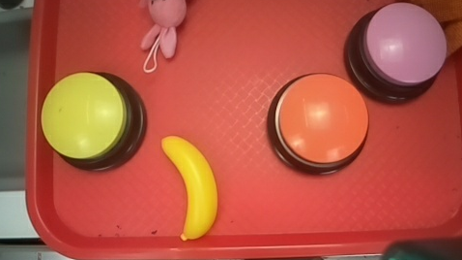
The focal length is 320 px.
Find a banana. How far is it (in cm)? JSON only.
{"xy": [195, 186], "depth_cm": 26.1}
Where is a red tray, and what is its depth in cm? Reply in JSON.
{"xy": [257, 222], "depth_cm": 28.0}
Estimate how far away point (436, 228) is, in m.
0.282
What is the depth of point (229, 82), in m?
0.286
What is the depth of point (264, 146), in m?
0.284
